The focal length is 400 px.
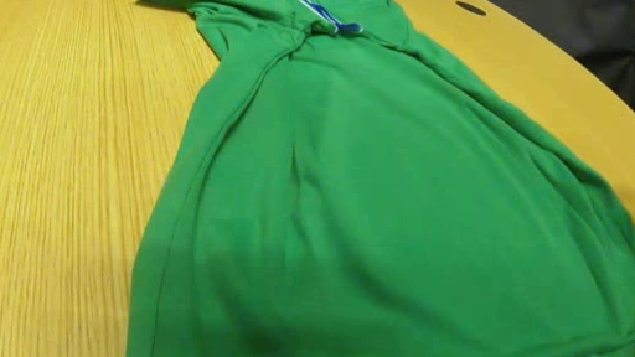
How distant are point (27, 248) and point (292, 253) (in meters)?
0.11

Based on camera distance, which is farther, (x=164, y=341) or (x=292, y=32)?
(x=292, y=32)

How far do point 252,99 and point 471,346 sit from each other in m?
0.18

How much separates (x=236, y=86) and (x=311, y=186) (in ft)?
0.29

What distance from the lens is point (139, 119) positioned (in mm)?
202

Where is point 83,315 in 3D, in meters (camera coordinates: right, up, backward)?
(-0.085, -0.059, -0.121)

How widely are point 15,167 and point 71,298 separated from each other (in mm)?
90

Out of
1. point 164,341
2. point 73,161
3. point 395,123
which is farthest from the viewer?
point 395,123

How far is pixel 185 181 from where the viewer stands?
171 mm

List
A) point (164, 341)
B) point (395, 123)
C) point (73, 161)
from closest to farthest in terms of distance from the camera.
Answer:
point (164, 341) → point (73, 161) → point (395, 123)

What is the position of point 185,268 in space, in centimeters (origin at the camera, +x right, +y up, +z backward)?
(-5.0, -4.0, -14.3)

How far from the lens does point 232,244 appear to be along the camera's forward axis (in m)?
0.16

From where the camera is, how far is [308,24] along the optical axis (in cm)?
29.9

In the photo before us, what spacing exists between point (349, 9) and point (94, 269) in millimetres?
352

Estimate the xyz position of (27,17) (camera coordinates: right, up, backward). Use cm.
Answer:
(-24.9, 18.6, -27.2)

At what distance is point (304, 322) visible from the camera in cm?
14.1

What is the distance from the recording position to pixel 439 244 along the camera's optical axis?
18.6 centimetres

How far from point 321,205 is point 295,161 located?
1.23 inches

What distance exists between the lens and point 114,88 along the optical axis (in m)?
0.22

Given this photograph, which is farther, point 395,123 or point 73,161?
point 395,123

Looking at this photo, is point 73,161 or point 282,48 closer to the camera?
point 73,161

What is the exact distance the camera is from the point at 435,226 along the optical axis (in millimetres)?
194

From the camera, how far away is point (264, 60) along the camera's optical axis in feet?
0.84
